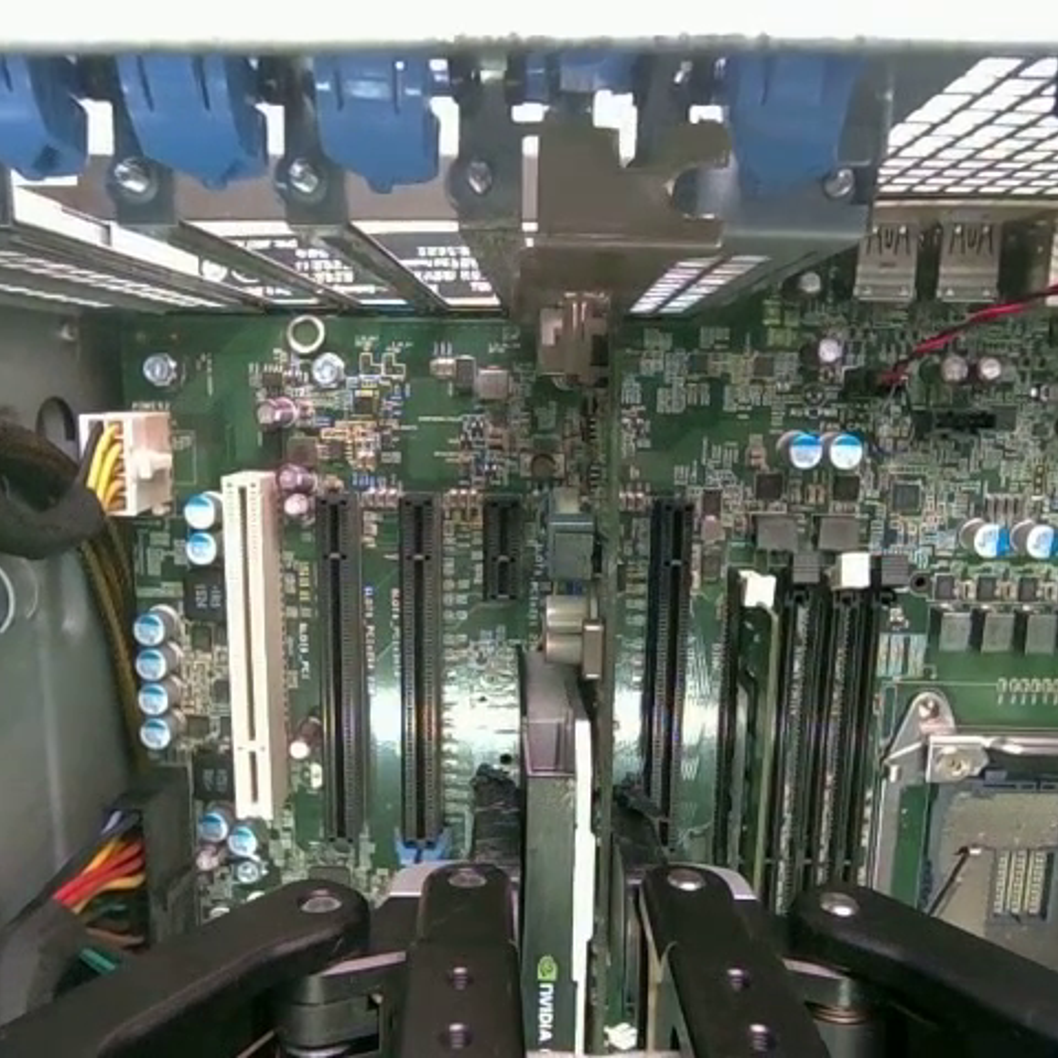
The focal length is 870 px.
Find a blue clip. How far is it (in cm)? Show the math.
Pixel: (192, 113)
Edge pixels: (131, 121), (263, 121)
Size in the image = 263 - 131 = 132 px
True size ~ 1.3 cm
Depth = focal length * true size / size in the image = 870 * 1.3 / 132 = 8.6 cm
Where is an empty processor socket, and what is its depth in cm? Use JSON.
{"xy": [1019, 862], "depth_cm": 22.4}
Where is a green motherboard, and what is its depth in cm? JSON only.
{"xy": [1050, 474], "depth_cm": 21.0}
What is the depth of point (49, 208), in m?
0.109
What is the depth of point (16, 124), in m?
0.089
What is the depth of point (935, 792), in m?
0.222
